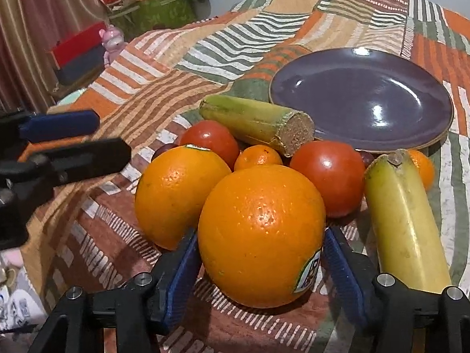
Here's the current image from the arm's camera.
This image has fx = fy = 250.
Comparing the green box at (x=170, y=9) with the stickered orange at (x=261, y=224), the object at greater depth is the green box.
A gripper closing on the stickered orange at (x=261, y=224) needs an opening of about 5.4 centimeters.
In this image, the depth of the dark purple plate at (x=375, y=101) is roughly 22.8 centimeters.
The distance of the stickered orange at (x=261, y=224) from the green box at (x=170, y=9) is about 162.8 centimeters.
